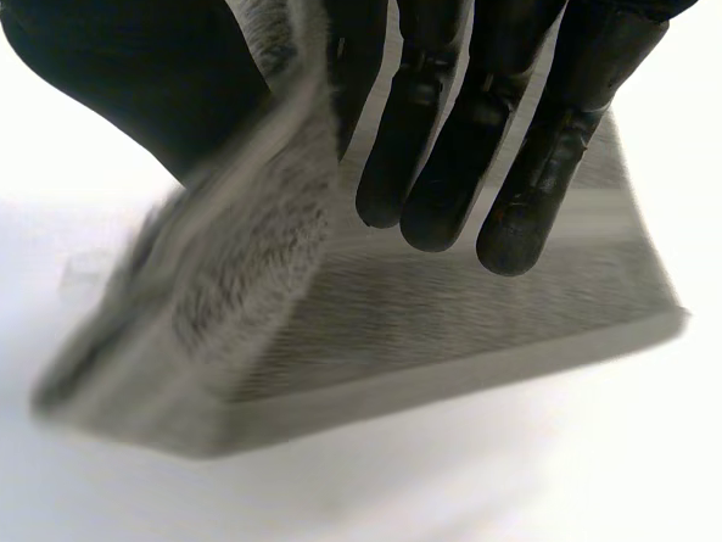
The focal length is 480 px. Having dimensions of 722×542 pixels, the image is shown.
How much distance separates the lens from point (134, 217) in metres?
0.211

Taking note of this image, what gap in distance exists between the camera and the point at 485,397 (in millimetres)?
246

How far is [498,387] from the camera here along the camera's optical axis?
0.247 meters

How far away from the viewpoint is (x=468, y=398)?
0.241 m

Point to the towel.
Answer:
(440, 302)

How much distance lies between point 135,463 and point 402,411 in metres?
0.116

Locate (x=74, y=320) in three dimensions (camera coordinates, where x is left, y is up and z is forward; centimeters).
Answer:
(11.8, -2.1, 19.7)

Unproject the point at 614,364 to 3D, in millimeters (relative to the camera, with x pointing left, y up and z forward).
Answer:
(-149, -55, 282)

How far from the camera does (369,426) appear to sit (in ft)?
0.725

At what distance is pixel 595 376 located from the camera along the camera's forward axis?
0.903ft

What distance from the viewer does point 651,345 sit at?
0.977 ft

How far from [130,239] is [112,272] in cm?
1.6

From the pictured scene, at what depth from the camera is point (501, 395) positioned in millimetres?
250
